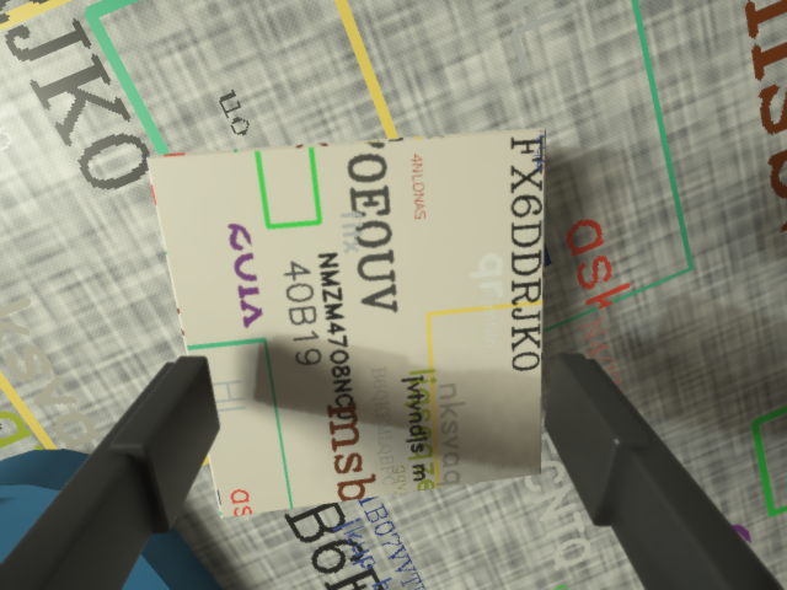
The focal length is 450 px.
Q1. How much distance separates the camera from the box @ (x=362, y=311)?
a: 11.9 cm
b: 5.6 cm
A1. a: 11.9 cm

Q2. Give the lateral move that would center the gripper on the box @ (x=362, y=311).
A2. 0.5 cm to the left

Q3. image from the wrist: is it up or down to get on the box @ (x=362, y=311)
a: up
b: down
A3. a: up

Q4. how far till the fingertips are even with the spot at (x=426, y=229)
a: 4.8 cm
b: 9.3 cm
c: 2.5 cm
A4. c: 2.5 cm

